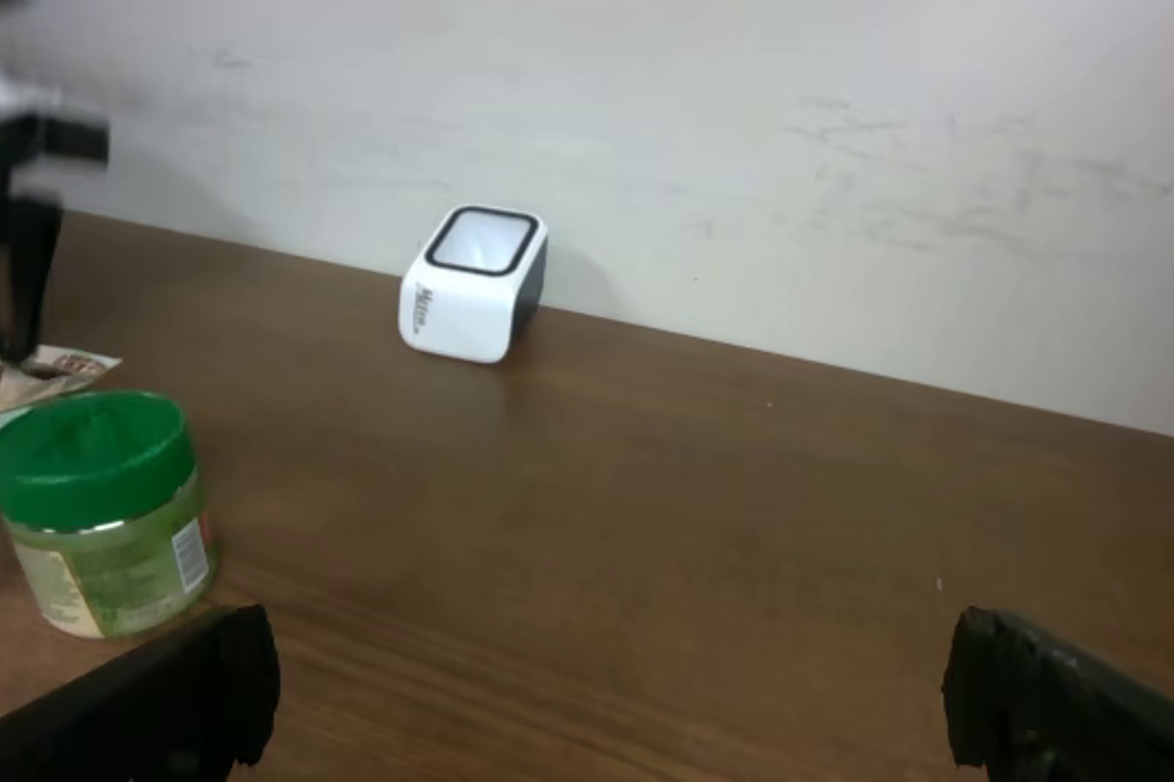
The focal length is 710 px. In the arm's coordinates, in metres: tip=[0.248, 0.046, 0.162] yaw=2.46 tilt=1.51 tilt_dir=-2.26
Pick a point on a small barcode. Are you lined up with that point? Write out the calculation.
Small barcode: at (188, 546)
Where the gripper would land if lowered straight down: below the image
Offset right in the image ~ -0.162 m
Offset up in the image ~ 0.161 m
Image right, in the arm's axes = (cos(yaw), sin(yaw)) = (cos(2.46), sin(2.46)) = (-0.777, 0.630)
Image up, in the arm's axes = (-sin(yaw), cos(yaw)) = (-0.630, -0.777)
Move = offset right * image right + offset up * image up = -0.162 * (-0.777, 0.630) + 0.161 * (-0.630, -0.777) = (0.024, -0.227) m
New position = tip + move = (0.248, 0.046) + (0.024, -0.227) = (0.272, -0.181) m
Distance to move = sqrt(0.024**2 + (-0.227)**2) = 0.228 m
Lined up (within 0.02 m)? 0.228 >= 0.02, so no
